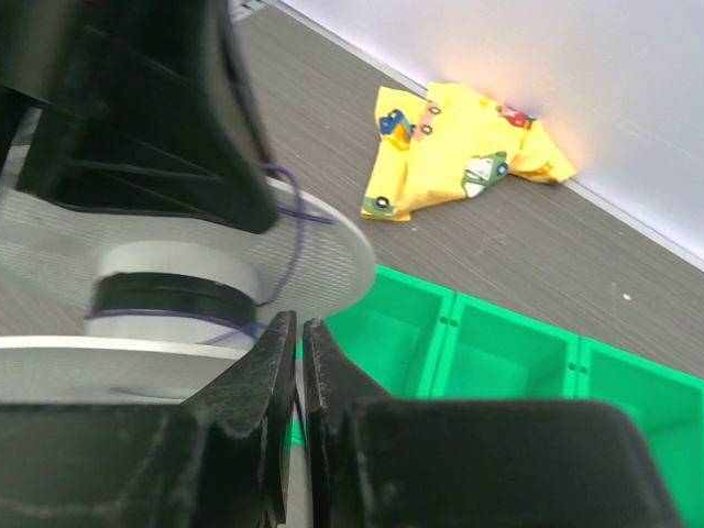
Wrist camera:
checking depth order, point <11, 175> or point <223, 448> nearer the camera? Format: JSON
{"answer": "point <223, 448>"}
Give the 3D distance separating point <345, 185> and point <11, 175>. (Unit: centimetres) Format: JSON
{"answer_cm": 52.4}
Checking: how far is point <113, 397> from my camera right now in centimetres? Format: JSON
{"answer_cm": 17.5}
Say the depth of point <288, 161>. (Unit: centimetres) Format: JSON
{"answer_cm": 63.4}
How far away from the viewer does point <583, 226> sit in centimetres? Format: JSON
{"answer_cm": 64.6}
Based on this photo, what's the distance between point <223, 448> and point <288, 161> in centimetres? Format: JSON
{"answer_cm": 61.6}
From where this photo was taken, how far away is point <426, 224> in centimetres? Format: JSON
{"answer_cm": 61.1}
